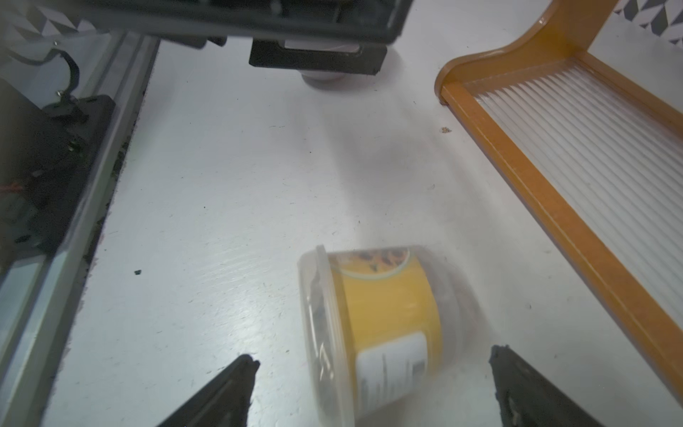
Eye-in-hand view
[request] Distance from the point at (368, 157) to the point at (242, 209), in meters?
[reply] 0.127 m.
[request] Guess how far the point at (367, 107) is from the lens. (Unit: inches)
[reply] 10.8 in.
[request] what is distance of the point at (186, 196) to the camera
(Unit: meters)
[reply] 0.218 m.
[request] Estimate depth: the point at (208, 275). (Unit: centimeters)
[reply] 18.1 cm.
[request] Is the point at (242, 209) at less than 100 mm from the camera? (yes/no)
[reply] No.
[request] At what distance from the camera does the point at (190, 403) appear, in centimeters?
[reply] 6.7 cm.
